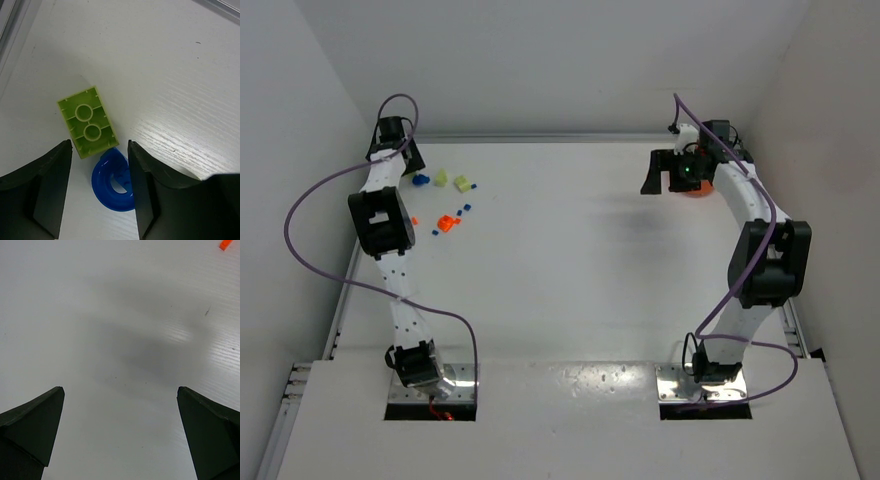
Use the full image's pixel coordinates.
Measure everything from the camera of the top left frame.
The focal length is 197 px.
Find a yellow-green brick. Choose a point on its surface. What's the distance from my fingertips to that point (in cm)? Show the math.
Where the fingertips would meet: at (99, 144), depth ≈ 14.9 cm
Yellow-green brick: at (86, 122), depth ≈ 14.7 cm
Forward = object depth − fingertip depth = 14.7 − 14.9 = -0.2 cm
Right of the fingertips ≈ -0.9 cm
Down from the fingertips ≈ -1.7 cm
Total distance = √(forward² + right² + down²) = √((-0.2)² + (-0.9)² + (-1.7)²) = 1.9 cm
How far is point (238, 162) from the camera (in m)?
0.172
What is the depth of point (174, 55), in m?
0.160
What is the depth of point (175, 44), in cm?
15.9
